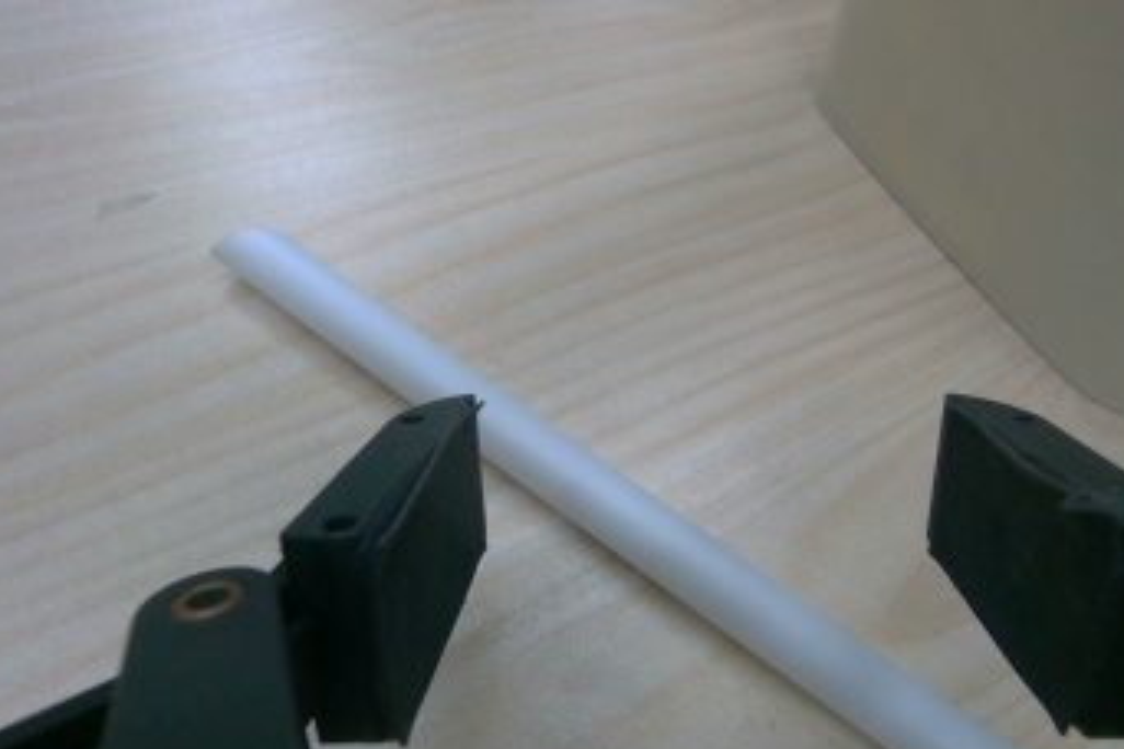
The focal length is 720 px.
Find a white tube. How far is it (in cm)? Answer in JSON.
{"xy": [803, 645], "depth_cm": 12.2}
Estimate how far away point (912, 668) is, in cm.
12.7
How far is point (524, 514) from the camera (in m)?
0.13
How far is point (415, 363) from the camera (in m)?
0.14
